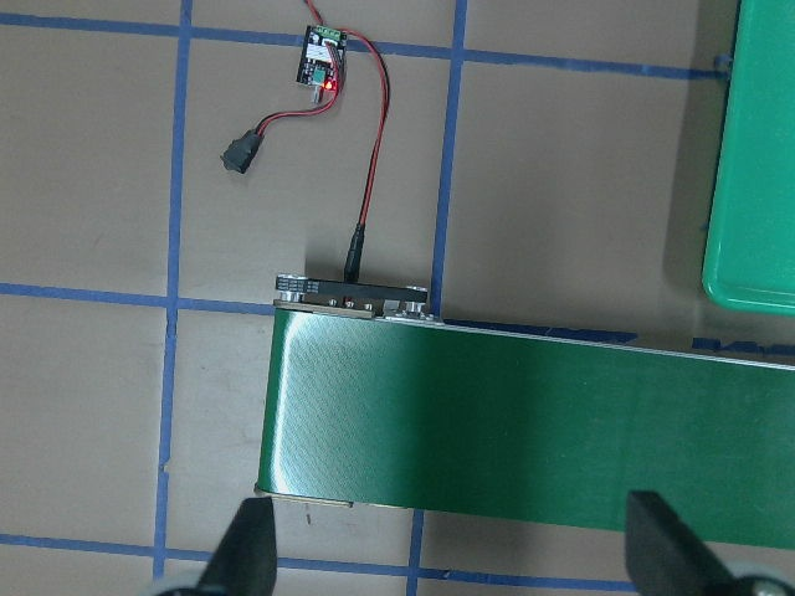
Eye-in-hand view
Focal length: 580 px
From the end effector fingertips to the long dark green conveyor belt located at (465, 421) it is 303 mm.
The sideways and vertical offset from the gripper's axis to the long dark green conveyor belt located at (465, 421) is 36 mm to the right and 73 mm down.
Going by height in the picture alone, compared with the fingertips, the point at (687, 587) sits lower.
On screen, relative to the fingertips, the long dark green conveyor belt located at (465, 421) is higher.
